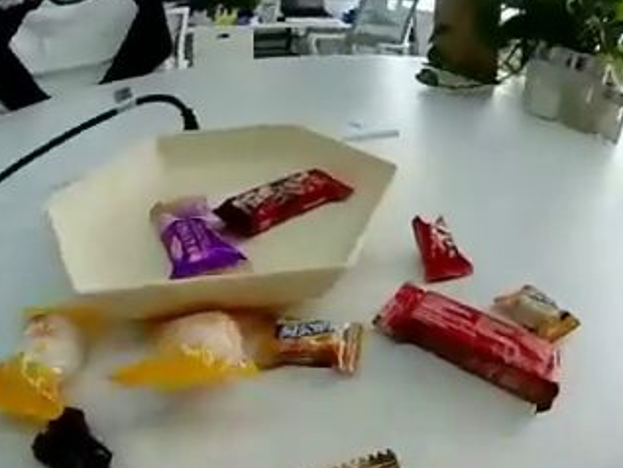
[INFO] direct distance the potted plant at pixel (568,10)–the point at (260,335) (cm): 69.9
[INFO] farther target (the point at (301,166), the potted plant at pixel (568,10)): potted plant at pixel (568,10)
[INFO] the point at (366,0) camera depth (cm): 244.0
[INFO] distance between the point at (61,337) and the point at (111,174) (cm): 14.7
